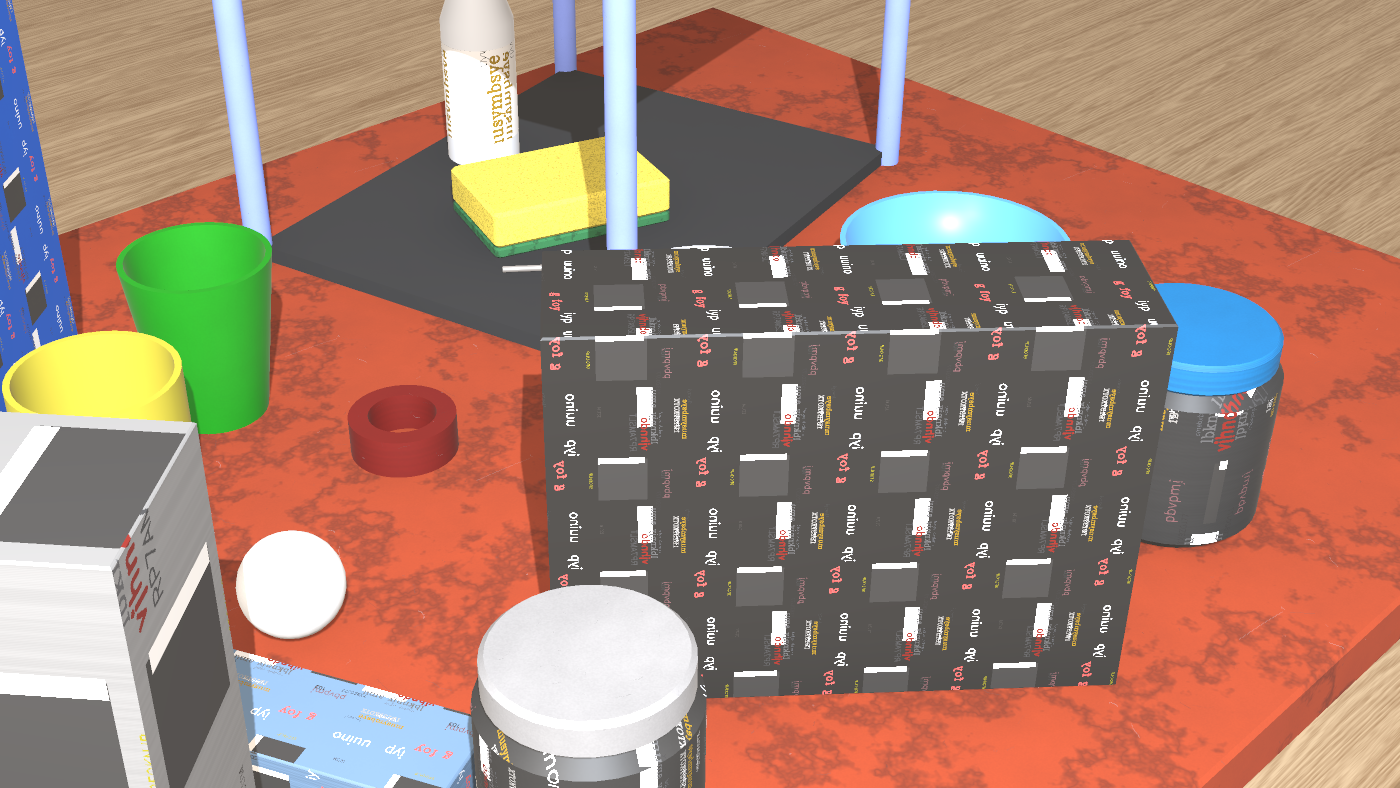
sensor-to-cup at (207, 318) distance ... 0.832 m.
sensor-to-box at (860, 454) distance ... 0.661 m.
depth to the sponge at (548, 197) ... 1.011 m.
camera range to the spot at pixel (452, 126) ... 1.099 m.
larger camera distance the spot at pixel (246, 156) or the spot at pixel (433, 60) ... The spot at pixel (433, 60).
